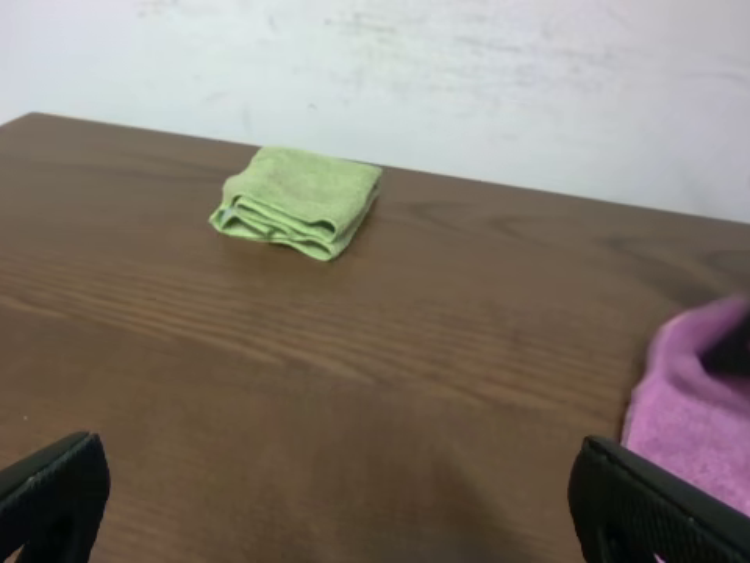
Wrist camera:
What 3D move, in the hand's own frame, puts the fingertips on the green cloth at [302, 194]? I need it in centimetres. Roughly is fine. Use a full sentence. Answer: Move the gripper 3 centimetres left, 6 centimetres down and 39 centimetres forward.
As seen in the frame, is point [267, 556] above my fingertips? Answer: No.
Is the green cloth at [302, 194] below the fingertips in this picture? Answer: No.
